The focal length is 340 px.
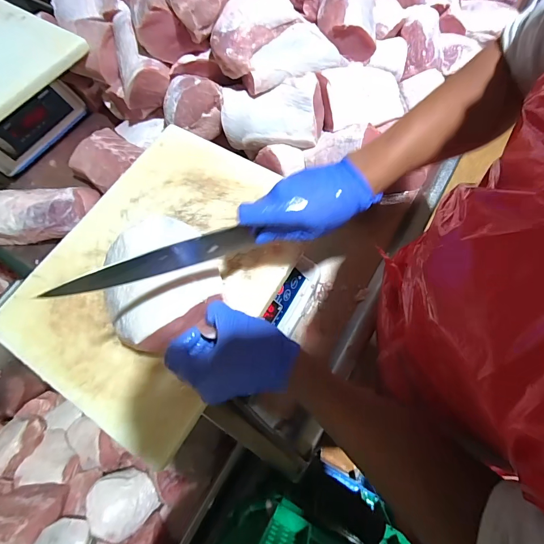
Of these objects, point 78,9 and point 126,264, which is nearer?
point 126,264

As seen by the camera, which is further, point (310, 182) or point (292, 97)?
point (292, 97)

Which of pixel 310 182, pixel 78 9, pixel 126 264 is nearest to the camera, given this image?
pixel 126 264

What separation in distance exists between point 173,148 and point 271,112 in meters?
0.183

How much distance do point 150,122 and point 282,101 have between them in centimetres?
31.1

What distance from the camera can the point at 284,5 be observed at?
1.846 ft

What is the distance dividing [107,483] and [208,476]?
0.221 m

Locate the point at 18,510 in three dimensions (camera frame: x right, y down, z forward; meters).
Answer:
(-0.521, 0.489, 0.864)

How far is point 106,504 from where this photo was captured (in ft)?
2.838

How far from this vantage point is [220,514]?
0.850 m

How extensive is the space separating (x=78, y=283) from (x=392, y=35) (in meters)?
0.727

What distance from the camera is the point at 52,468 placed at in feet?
3.145

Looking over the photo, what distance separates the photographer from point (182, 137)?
0.543 meters

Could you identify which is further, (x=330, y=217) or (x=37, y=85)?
(x=37, y=85)

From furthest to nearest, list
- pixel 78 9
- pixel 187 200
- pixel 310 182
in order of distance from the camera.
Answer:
pixel 78 9 → pixel 187 200 → pixel 310 182

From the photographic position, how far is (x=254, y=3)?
1.804 ft

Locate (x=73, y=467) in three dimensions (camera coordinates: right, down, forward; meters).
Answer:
(-0.468, 0.461, 0.963)

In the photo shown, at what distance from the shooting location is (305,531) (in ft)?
1.871

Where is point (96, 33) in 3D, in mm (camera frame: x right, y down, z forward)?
(-355, -494, 686)

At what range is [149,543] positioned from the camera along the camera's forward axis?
877 mm

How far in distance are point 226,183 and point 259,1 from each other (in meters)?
0.354

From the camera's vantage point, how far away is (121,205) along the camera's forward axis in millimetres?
526

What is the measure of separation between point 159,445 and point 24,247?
0.543 metres
